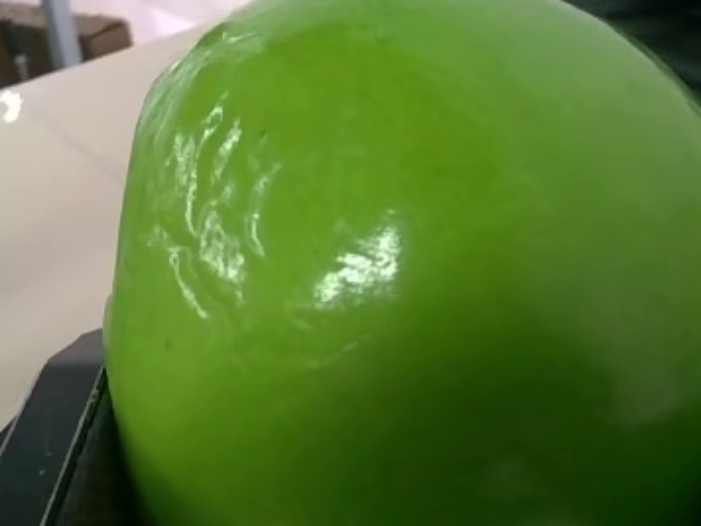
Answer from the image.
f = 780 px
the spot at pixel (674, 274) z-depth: 6.5 cm
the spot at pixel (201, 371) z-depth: 6.2 cm
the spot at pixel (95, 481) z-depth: 6.4 cm
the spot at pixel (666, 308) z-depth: 6.5 cm
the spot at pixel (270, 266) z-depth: 6.1 cm
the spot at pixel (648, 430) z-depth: 6.6 cm
